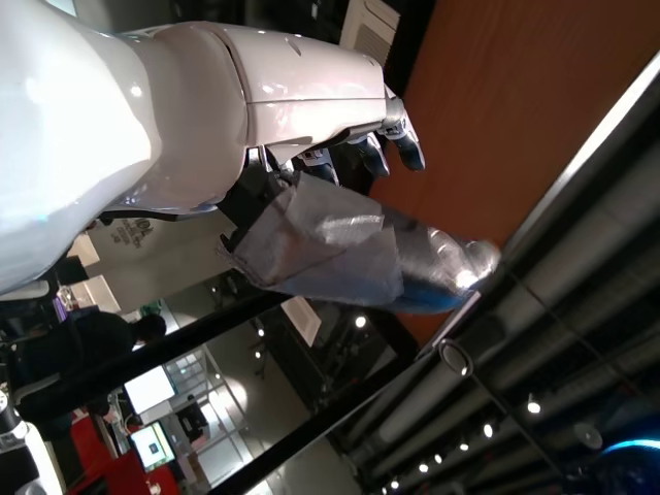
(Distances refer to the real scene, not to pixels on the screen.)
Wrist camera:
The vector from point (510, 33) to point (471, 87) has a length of 7.7cm.
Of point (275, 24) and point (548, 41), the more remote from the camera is point (275, 24).
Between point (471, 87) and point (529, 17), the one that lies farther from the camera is point (471, 87).
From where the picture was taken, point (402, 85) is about 61.3cm away.
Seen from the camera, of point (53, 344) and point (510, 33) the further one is point (53, 344).
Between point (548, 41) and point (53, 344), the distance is 313.5cm.
